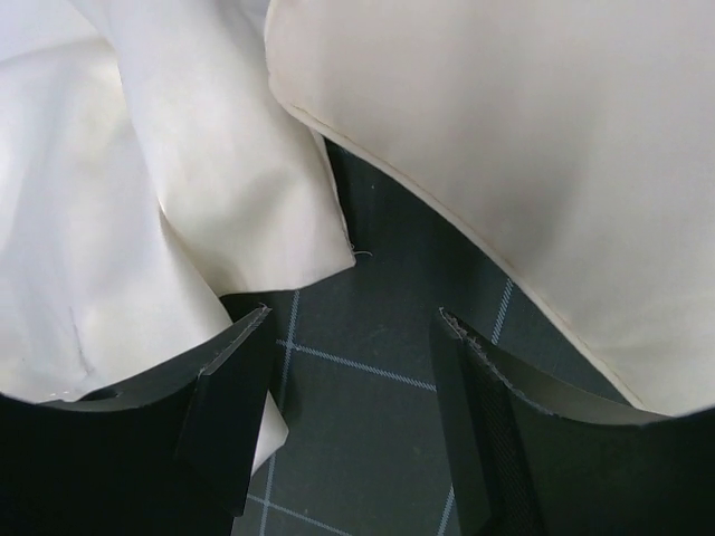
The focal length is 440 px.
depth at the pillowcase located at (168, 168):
188 mm
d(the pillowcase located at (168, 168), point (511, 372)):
162 mm
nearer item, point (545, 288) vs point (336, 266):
point (545, 288)
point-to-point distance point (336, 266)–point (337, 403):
83 mm
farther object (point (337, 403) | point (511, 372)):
point (337, 403)
